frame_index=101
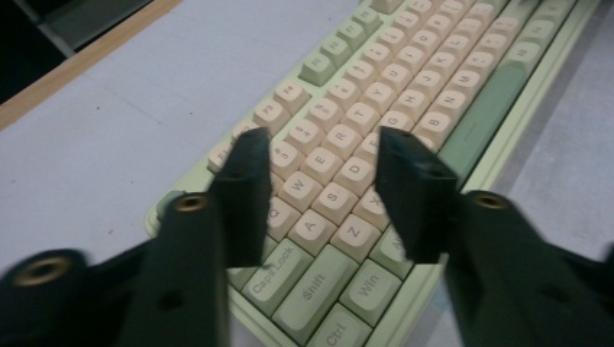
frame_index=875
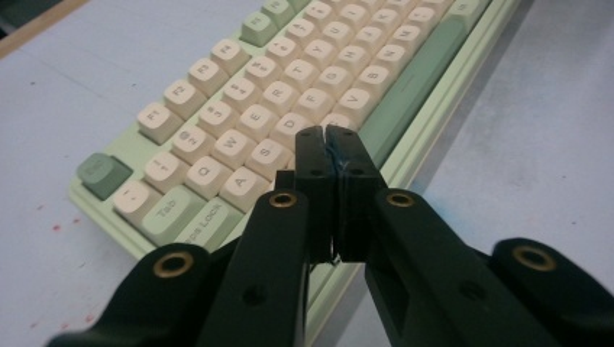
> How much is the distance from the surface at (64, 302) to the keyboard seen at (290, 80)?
0.162 metres
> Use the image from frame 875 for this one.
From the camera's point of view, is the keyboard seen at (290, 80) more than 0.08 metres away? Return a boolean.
true
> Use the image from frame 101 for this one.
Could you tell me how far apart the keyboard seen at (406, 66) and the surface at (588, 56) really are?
0.126 metres
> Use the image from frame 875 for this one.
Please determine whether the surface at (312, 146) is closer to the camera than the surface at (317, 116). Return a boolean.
true
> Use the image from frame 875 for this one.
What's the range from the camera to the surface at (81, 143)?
0.218 metres
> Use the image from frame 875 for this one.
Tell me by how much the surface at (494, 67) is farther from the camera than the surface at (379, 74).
0.028 metres
